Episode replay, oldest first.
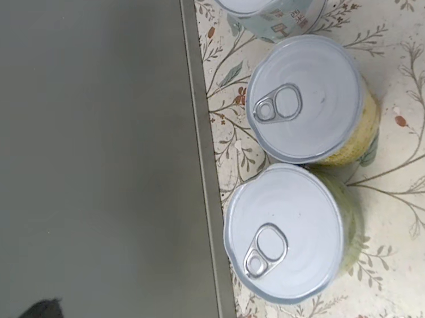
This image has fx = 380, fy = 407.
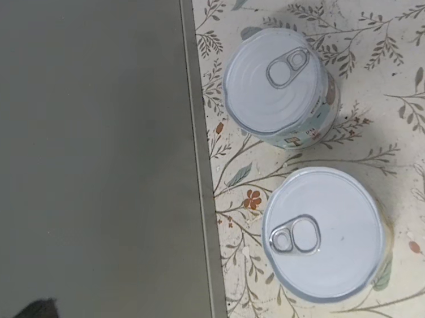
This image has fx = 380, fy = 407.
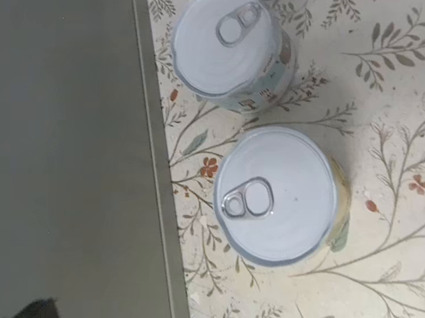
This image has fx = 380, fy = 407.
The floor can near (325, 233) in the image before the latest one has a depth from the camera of 230mm.
